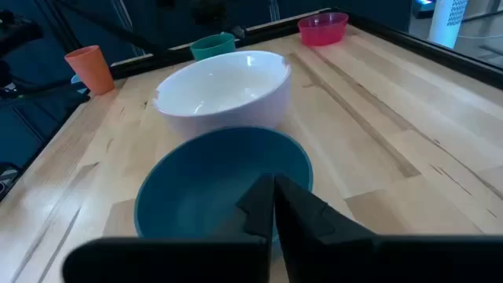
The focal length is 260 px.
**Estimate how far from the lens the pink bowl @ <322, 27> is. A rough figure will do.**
Looks like 58cm.

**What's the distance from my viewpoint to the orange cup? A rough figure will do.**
58cm or so.

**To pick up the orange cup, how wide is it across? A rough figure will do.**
Around 7cm, I'd say.

